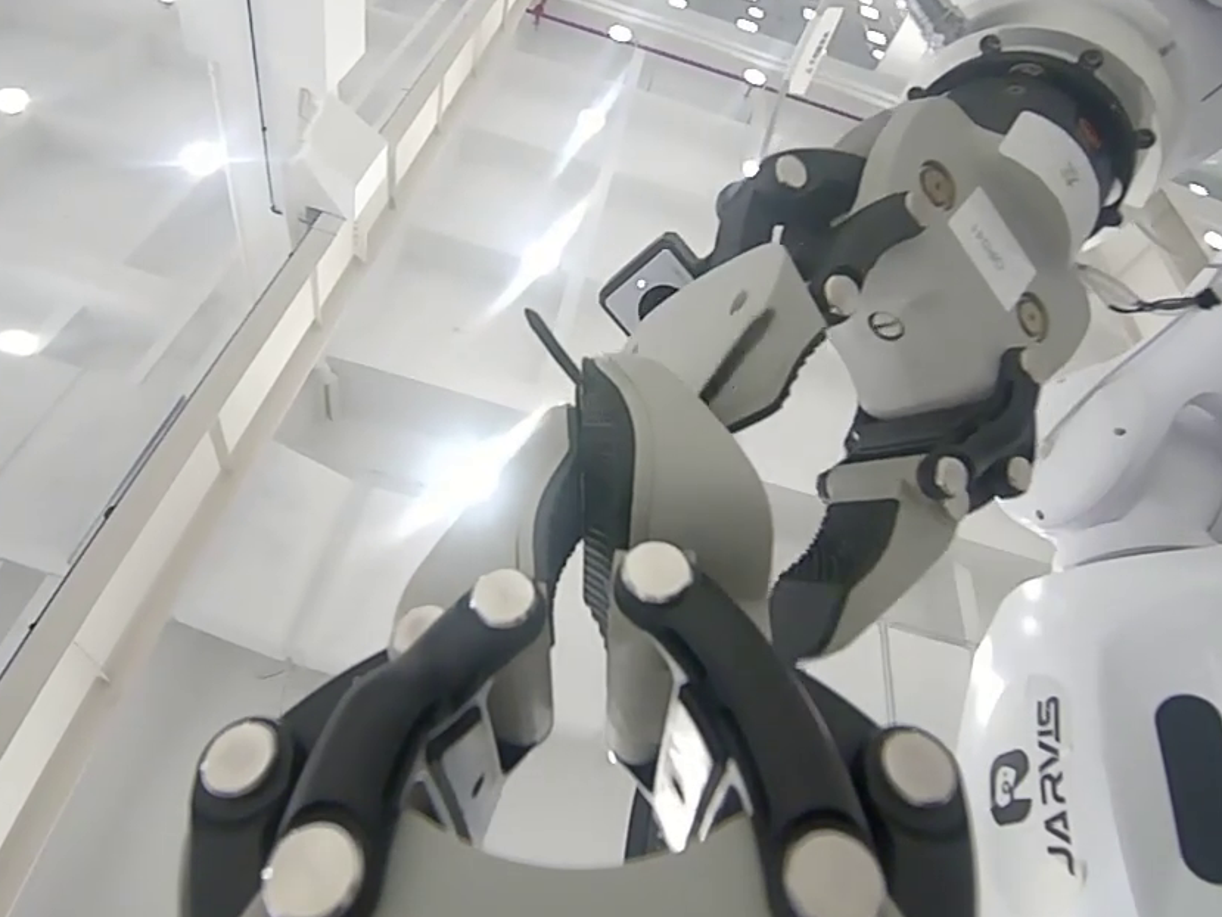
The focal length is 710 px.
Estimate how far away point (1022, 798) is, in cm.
31.1
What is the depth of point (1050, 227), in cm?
17.4
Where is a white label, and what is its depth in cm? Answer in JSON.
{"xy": [979, 224], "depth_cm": 16.9}
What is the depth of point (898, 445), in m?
0.188
